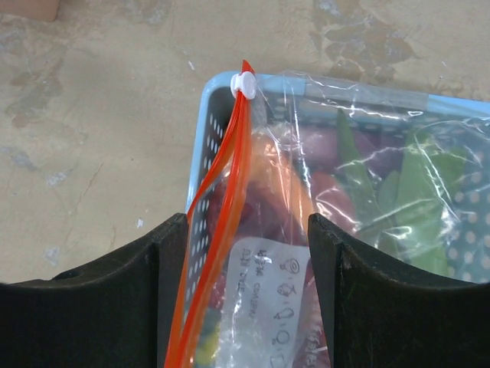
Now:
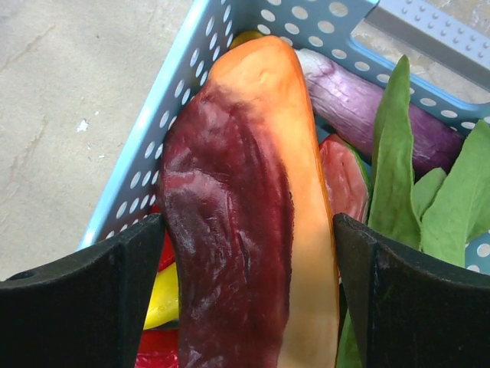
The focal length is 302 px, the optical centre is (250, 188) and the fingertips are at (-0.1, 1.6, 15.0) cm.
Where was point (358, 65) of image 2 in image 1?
[312, 121]
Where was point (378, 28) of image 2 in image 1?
[313, 103]
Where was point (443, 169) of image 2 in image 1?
[396, 170]
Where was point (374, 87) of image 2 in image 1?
[328, 130]
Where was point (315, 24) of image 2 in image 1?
[273, 109]
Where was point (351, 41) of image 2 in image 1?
[302, 111]
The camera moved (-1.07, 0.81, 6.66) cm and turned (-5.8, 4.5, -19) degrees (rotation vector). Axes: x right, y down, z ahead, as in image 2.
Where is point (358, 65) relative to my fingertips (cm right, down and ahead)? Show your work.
Match in image 1: (312, 121)
Lens distortion: small
With the camera's turn undone = (312, 121) rotated by (5.8, -4.5, 19) degrees = (313, 110)
Parallax in x = 313 - 358 = -45 px
Pixels from centre = 313 - 250 = 63 px
Depth = (focal length × move right - pixels from centre × move ahead) / parallax = (302 × (-1.07) - 63 × 6.66) / (-45) = (-323.14 - 419.58) / (-45) = -742.72 / (-45) = 16.5 cm
Right of the camera = (x - centre x) × depth / focal length = (358 - 250) × 16.5 / 302 = 5.9 cm
Down from the camera = (y - centre y) × depth / focal length = (65 - 188) × 16.5 / 302 = -6.7 cm
From the fingertips = (right, down, depth) - fingertips = (5.9, -6.7, 16.5) - (-0.1, 1.6, 15.0) = (6.0, -8.3, 1.5) cm
Between the fingers? no
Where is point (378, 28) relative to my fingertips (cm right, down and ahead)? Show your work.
Match in image 1: (313, 103)
Lens distortion: small
With the camera's turn undone = (313, 103) rotated by (5.8, -4.5, 19) degrees = (320, 93)
Parallax in y = 93 - 28 = 65 px
Pixels from centre = 93 - 188 = -95 px
Depth = (focal length × move down - pixels from centre × move ahead) / parallax = (302 × 0.81 - (-95) × 6.66) / 65 = (244.62 - (-632.7)) / 65 = 877.32 / 65 = 13.5 cm
Right of the camera = (x - centre x) × depth / focal length = (378 - 250) × 13.5 / 302 = 5.7 cm
Down from the camera = (y - centre y) × depth / focal length = (28 - 188) × 13.5 / 302 = -7.2 cm
From the fingertips = (right, down, depth) - fingertips = (5.7, -7.2, 13.5) - (-0.1, 1.6, 15.0) = (5.8, -8.8, -1.5) cm
Between the fingers? no
